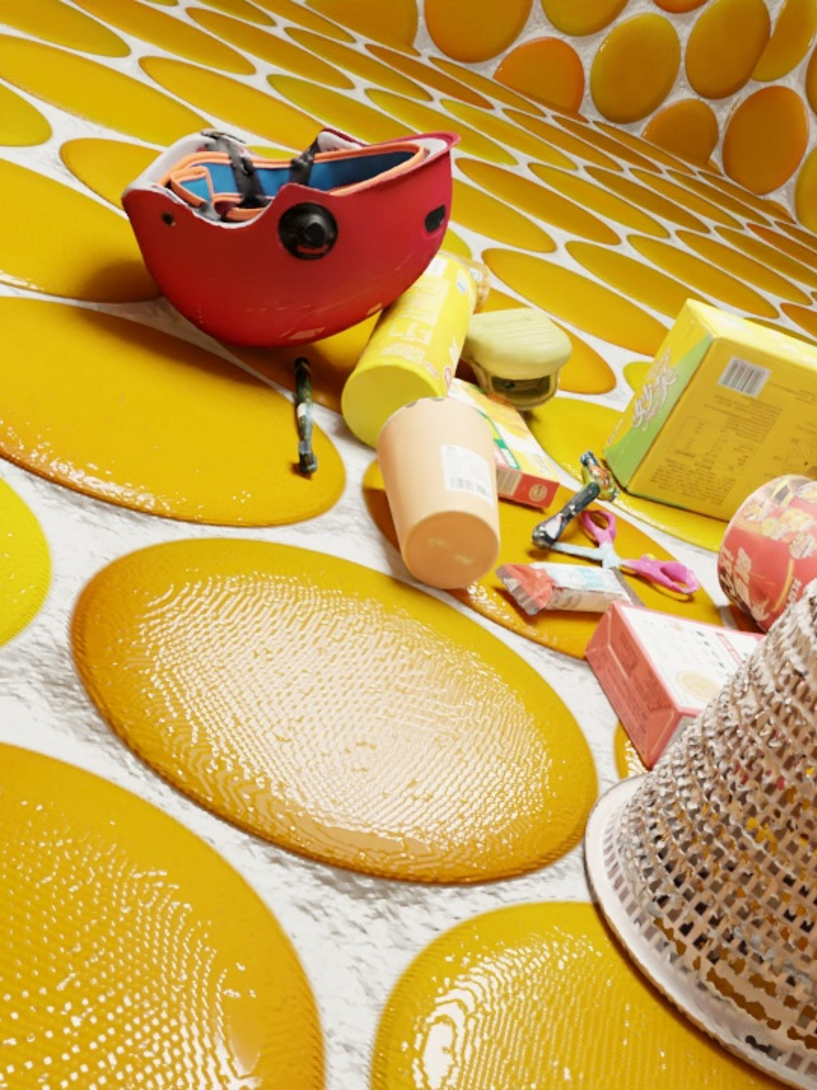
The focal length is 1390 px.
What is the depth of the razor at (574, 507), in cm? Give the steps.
Edge pixels: (605, 460), (546, 549)
Physical size across the view ≈ 7.7 cm
Apparent size = √((605 − 546)² + (549 − 460)²) = 107 px
Distance from the camera = focal length × physical size ÷ apparent size = 1390 × 7.7 ÷ 107 = 100.0 cm
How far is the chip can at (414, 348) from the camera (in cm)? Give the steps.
Edge pixels: (465, 260), (366, 445)
Physical size across the view ≈ 15.8 cm
Apparent size = √((465 − 366)² + (445 − 260)²) = 210 px
Distance from the camera = focal length × physical size ÷ apparent size = 1390 × 15.8 ÷ 210 = 104.6 cm
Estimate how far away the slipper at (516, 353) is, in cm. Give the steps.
Edge pixels: (461, 355), (570, 355)
Physical size across the view ≈ 9.2 cm
Apparent size = 570 − 461 = 109 px
Distance from the camera = focal length × physical size ÷ apparent size = 1390 × 9.2 ÷ 109 = 117.3 cm
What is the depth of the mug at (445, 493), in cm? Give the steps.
Edge pixels: (421, 398), (468, 587)
Physical size across the view ≈ 12.2 cm
Apparent size = √((468 − 421)² + (587 − 398)²) = 195 px
Distance from the camera = focal length × physical size ÷ apparent size = 1390 × 12.2 ÷ 195 = 87.0 cm
